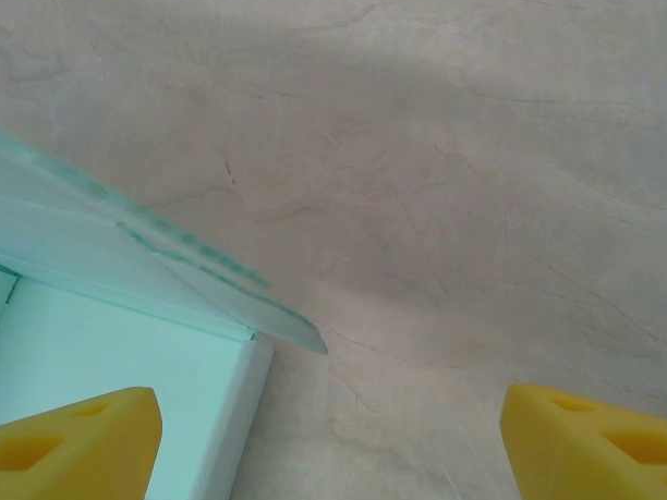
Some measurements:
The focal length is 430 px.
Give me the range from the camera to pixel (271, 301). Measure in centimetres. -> 19.5 cm
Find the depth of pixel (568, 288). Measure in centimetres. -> 18.4 cm
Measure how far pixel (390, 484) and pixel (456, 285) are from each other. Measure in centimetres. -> 8.8 cm
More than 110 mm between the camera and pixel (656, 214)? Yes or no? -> yes
